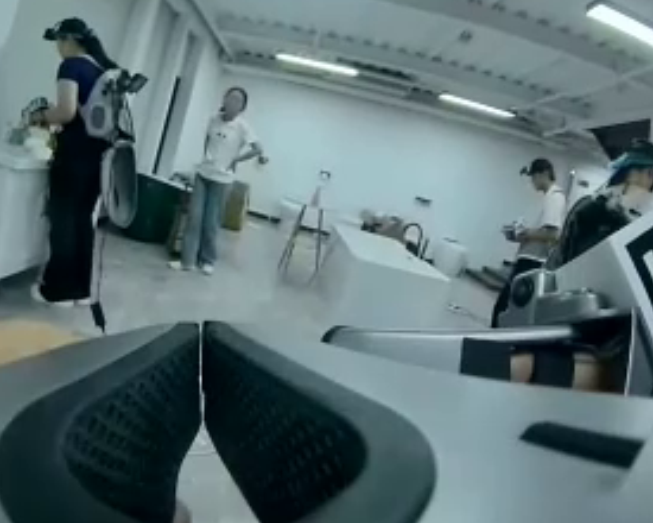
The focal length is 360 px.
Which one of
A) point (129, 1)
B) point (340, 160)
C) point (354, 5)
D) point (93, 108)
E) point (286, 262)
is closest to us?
point (93, 108)

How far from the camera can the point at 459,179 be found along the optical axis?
5868 millimetres

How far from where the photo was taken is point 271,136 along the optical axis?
5.220 meters

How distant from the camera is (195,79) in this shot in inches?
165.44

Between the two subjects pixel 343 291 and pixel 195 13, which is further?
pixel 195 13

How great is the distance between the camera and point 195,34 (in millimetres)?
3981

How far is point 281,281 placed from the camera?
12.424 feet

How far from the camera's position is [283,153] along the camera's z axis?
5.300m

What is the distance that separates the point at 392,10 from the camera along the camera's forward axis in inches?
136.23

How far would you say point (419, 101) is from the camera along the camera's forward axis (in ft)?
17.401

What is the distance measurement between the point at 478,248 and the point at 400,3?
430.1 centimetres

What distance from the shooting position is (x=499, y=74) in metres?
4.839

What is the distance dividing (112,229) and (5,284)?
1788 millimetres

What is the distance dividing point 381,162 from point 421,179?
2.307ft

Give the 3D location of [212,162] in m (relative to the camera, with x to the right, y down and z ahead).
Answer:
(-0.951, -0.823, 2.908)

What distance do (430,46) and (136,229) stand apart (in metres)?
4.302

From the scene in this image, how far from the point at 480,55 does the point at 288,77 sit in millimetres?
2711

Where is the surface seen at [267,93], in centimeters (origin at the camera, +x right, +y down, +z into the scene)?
(-79.5, -248.5, 500.2)

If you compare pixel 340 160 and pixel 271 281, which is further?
pixel 340 160

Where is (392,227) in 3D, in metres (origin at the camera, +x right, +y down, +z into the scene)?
(0.887, -0.436, 5.042)

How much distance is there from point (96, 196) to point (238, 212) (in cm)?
340.1

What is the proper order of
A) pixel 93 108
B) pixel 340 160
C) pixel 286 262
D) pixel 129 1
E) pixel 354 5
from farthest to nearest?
pixel 340 160, pixel 286 262, pixel 354 5, pixel 129 1, pixel 93 108

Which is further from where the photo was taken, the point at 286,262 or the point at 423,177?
the point at 423,177
